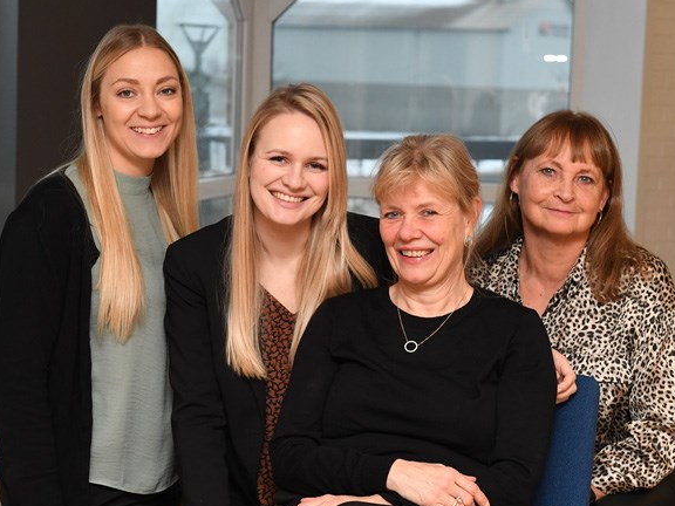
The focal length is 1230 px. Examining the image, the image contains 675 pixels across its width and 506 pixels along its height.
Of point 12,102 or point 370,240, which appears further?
point 12,102

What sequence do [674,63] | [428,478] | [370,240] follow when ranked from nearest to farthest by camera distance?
[428,478]
[370,240]
[674,63]

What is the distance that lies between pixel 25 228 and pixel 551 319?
3.96 feet

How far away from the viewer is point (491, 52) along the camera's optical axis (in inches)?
269

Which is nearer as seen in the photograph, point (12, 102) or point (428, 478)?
point (428, 478)

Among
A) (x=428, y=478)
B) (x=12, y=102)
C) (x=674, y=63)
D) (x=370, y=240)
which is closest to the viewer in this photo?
(x=428, y=478)

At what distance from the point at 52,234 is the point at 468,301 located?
833mm

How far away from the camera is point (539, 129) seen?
2822mm

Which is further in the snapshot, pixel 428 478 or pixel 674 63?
pixel 674 63

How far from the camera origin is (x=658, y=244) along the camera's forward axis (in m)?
6.52

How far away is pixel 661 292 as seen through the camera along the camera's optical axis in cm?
273

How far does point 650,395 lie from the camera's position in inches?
106

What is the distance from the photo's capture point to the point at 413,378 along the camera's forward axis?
2367 mm

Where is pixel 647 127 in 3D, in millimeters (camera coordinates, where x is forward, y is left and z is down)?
(6349, -1595, -649)

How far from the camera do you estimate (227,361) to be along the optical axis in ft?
8.07

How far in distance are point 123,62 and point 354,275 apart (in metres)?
0.65

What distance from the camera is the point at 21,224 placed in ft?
7.53

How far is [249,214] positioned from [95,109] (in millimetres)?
387

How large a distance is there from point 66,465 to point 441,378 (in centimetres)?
74

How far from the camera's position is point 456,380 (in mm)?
2360

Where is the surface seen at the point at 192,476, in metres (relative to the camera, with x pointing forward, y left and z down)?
(2.41, 0.28, 0.44)

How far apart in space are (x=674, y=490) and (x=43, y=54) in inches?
133

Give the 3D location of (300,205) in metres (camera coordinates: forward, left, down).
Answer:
(2.47, 0.07, -0.10)
